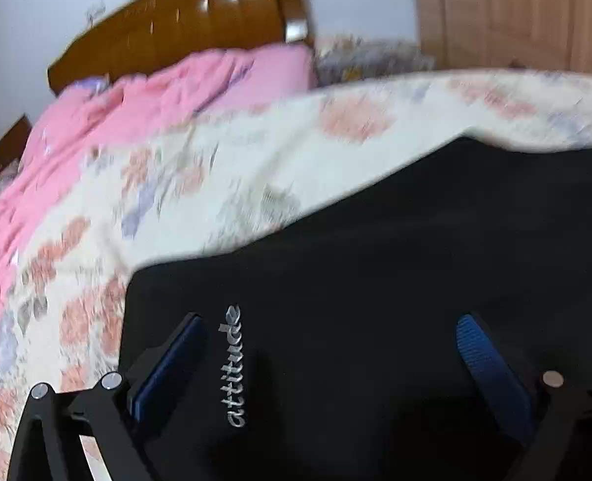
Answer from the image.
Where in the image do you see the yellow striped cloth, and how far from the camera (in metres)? This image doesn't seem to have a yellow striped cloth in it.
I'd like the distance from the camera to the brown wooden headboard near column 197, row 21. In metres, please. 1.174 m
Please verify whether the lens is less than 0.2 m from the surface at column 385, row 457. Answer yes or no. yes
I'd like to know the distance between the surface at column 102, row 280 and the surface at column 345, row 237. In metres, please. 0.234 m
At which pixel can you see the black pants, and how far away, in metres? column 433, row 262, 0.141 m
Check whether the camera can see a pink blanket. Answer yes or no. yes
